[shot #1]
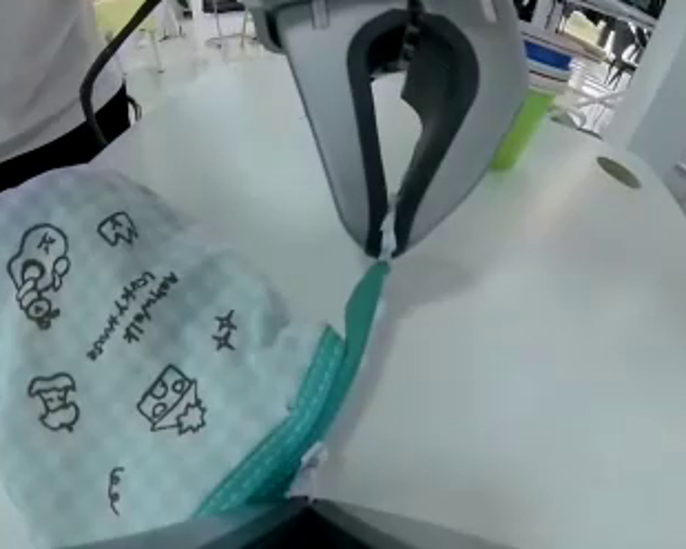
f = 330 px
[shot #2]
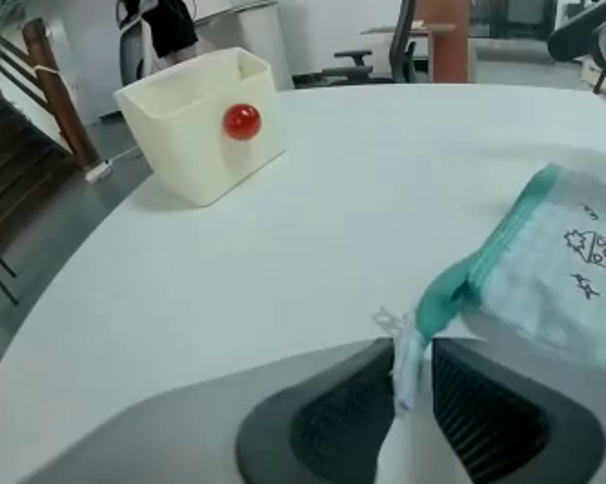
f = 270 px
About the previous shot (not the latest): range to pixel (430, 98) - 145 mm
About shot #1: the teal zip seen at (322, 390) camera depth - 110 mm
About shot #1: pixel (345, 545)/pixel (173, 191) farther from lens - pixel (173, 191)
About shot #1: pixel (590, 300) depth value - 185 mm
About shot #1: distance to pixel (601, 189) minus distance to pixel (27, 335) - 193 mm
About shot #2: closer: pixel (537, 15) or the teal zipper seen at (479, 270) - the teal zipper seen at (479, 270)
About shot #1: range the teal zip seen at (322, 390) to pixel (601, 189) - 350 mm
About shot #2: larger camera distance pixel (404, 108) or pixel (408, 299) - pixel (404, 108)
